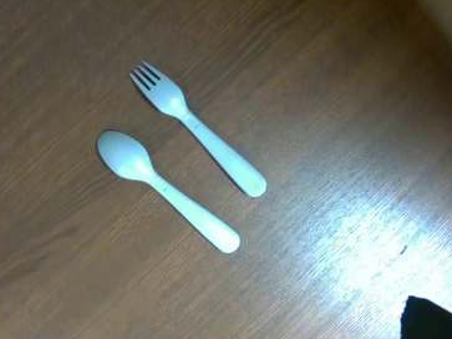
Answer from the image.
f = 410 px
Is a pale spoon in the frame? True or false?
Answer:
True
